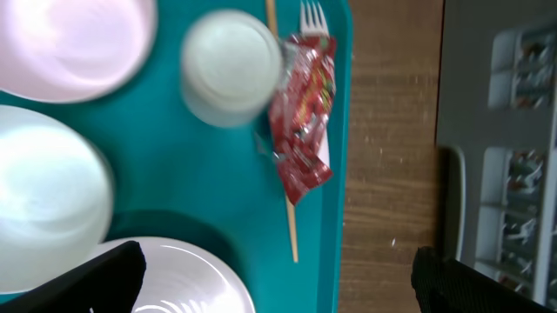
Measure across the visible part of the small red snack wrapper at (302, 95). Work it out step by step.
Actual span ≈ 12.7 cm
Opposite edges: (298, 202), (305, 37)
Span in the image = √((305 - 298)² + (202 - 37)²) = 165 px
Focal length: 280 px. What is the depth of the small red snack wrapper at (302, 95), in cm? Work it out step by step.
Depth = focal length · actual span / span in the image = 280 · 12.7 / 165 = 21.6 cm
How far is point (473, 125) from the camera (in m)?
0.262
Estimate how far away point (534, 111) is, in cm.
21.4
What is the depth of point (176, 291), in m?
0.249
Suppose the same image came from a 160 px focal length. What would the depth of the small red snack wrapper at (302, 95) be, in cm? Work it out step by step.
Depth = focal length · actual span / span in the image = 160 · 12.7 / 165 = 12.3 cm
